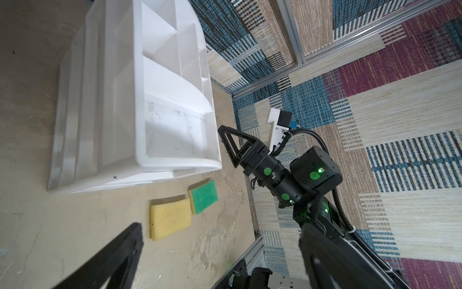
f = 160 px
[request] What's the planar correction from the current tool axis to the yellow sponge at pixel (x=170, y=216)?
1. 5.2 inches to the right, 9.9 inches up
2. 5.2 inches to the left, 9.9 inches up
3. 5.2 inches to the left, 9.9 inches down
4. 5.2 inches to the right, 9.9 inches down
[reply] 3
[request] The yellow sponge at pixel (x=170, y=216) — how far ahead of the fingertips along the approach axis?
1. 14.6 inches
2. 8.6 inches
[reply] 2
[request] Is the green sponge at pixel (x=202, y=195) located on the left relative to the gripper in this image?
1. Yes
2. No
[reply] 1
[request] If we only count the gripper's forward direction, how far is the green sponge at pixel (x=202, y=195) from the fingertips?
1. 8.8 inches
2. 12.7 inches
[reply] 2
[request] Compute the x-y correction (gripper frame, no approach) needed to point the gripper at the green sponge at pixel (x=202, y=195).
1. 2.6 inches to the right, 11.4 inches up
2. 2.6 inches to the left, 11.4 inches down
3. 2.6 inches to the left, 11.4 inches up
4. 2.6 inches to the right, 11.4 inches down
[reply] 2
